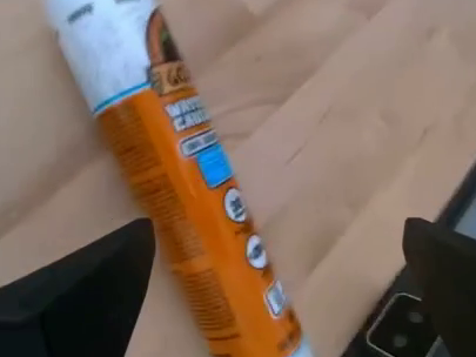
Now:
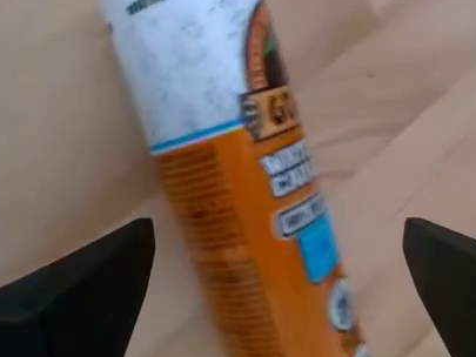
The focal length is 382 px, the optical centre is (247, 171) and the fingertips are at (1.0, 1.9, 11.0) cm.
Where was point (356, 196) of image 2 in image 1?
[254, 148]
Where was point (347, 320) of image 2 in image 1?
[241, 215]
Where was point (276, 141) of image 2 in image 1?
[175, 96]
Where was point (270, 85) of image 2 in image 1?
[166, 60]
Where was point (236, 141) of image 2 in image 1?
[146, 97]
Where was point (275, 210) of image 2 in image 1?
[178, 140]
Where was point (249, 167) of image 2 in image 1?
[157, 113]
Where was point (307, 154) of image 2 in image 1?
[200, 105]
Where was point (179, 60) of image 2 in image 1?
[104, 49]
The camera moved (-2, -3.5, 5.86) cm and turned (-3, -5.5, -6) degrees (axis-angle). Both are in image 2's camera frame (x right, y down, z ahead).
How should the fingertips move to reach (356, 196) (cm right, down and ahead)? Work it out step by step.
Match in image 1: (254, 148)
Lens distortion: small
Corrected for the turn = (254, 148) rotated by (3, 5.5, 6) degrees = (294, 130)
Disparity in y = 130 − 196 = -66 px
Pixels from centre = 130 − 171 = -41 px
Depth = (focal length × move down − pixels from centre × move ahead) / disparity = (382 × (-3.5) − (-41) × 5.86) / (-66) = (-1337 − (-240.26)) / (-66) = -1096.74 / (-66) = 16.6 cm
Right of the camera = (x − centre x) × depth / focal length = (356 − 247) × 16.6 / 382 = 4.7 cm
Down from the camera = (y − centre y) × depth / focal length = (196 − 171) × 16.6 / 382 = 1.1 cm
Offset = (right, down, depth) − fingertips = (4.7, 1.1, 16.6) − (1.0, 1.9, 11.0) = (3.7, -0.8, 5.6) cm
Between the fingers? no
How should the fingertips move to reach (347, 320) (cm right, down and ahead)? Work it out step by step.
Match in image 1: (241, 215)
Lens distortion: small
Corrected for the turn = (241, 215) rotated by (3, 5.5, 6) degrees = (274, 196)
Disparity in y = 196 − 320 = -124 px
Pixels from centre = 196 − 171 = 25 px
Depth = (focal length × move down − pixels from centre × move ahead) / disparity = (382 × (-3.5) − 25 × 5.86) / (-124) = (-1337 − 146.5) / (-124) = -1483.5 / (-124) = 12.0 cm
Right of the camera = (x − centre x) × depth / focal length = (347 − 247) × 12.0 / 382 = 3.1 cm
Down from the camera = (y − centre y) × depth / focal length = (320 − 171) × 12.0 / 382 = 4.7 cm
Offset = (right, down, depth) − fingertips = (3.1, 4.7, 12.0) − (1.0, 1.9, 11.0) = (2.1, 2.8, 1.0) cm
Between the fingers? no
